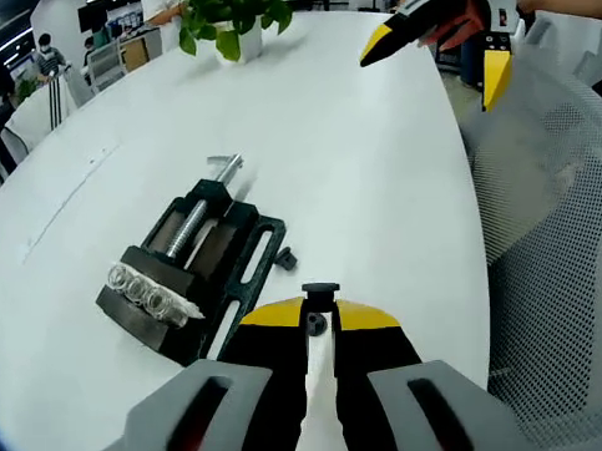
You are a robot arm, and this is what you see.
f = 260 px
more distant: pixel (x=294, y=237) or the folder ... no folder in view
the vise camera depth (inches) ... 8
